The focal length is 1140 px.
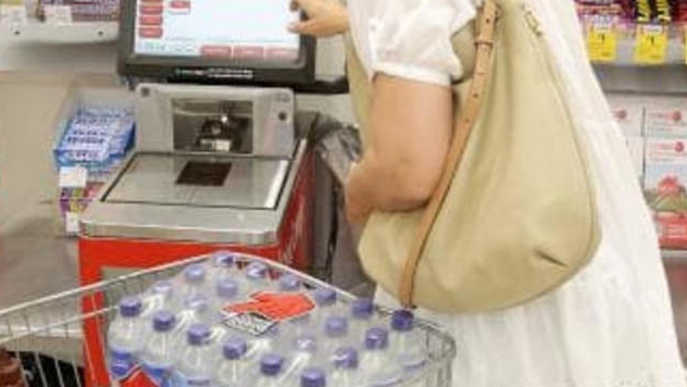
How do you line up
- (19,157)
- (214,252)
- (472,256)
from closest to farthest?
(472,256) → (214,252) → (19,157)

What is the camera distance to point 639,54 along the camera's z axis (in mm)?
2704

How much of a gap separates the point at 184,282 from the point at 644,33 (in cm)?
138

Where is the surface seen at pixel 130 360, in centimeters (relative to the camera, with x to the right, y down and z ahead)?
(-31, 24, 165)

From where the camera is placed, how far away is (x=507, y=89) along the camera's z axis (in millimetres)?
1633

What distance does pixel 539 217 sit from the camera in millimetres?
1609

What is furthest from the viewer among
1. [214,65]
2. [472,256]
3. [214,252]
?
[214,65]

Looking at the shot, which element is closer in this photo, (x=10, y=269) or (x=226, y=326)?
(x=226, y=326)

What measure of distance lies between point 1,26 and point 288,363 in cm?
162

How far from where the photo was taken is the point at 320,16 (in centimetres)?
185

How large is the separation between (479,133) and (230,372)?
49cm

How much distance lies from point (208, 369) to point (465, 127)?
1.66 ft

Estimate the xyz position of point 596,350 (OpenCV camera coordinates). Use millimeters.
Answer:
(387, 240, 1781)

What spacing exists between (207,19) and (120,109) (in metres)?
0.41

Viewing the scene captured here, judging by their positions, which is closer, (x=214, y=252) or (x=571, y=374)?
(x=571, y=374)

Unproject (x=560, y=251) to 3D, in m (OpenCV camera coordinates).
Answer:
(0.30, 0.08, 1.62)

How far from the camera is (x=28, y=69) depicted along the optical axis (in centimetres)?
296

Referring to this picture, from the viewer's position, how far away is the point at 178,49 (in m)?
2.66

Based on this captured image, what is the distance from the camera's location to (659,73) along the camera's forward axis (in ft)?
9.53

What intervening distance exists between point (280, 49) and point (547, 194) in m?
1.16

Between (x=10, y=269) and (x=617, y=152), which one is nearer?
(x=617, y=152)

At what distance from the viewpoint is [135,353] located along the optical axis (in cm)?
165

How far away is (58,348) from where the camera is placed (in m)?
2.48
